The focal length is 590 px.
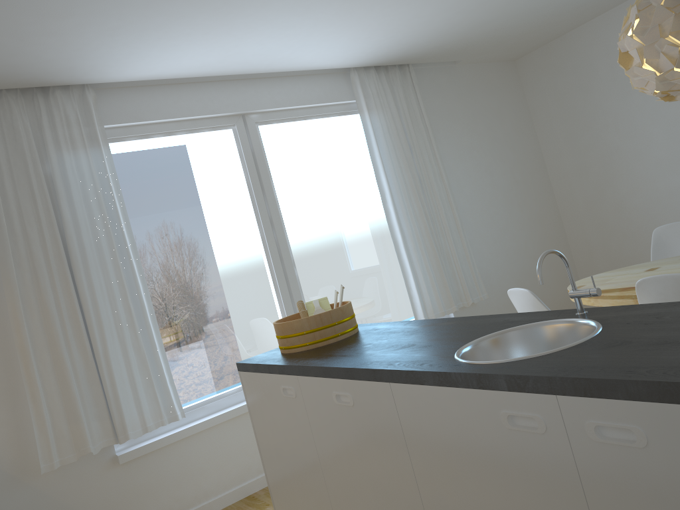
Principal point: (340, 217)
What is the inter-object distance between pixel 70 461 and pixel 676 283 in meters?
3.06

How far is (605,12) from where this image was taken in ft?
16.6

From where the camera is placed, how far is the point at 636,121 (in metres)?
5.02

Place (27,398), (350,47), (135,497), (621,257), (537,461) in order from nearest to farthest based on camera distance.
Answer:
(537,461), (27,398), (135,497), (350,47), (621,257)

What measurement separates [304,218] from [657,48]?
251 cm

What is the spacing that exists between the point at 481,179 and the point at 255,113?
2201mm

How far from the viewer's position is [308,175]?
14.7 feet

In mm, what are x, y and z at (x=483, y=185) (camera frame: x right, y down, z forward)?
(1302, -293, 5323)

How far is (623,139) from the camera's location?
5.14 m

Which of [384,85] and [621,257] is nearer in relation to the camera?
[384,85]

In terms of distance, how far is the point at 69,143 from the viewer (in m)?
3.46

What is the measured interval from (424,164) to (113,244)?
2.55 m

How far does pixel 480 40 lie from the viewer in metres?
4.89

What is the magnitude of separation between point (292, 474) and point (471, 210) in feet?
10.6

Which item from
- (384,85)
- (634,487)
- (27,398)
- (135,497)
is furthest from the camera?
(384,85)

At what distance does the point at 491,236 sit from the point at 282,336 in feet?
10.2

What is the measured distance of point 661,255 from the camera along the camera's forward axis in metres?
4.14

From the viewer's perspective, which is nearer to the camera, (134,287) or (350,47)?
(134,287)

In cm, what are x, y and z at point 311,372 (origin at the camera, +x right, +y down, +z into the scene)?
(-11, 56, 215)

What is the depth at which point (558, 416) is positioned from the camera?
1.26 metres

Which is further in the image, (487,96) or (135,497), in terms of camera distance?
(487,96)

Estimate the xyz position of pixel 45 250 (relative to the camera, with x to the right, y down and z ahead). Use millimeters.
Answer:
(-1648, 183, 3290)

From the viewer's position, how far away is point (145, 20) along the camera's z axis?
2.96 m
